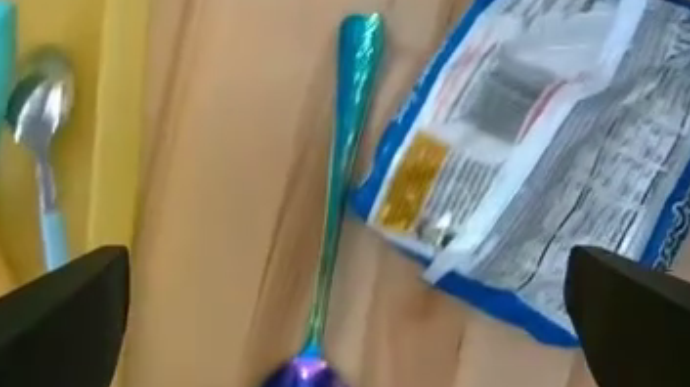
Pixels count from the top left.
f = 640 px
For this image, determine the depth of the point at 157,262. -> 25.7 cm
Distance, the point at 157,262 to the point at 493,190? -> 13.6 cm
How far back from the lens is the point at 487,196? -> 22.6 cm
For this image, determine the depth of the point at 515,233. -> 22.7 cm
